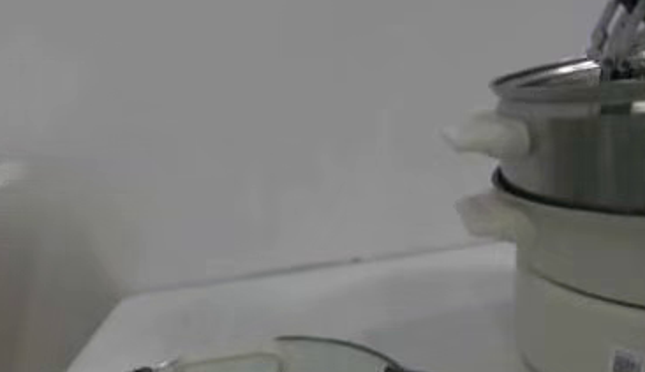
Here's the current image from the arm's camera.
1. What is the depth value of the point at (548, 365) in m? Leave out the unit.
0.423
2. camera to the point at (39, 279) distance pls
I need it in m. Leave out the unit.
0.773
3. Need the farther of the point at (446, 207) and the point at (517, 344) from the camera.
point at (446, 207)
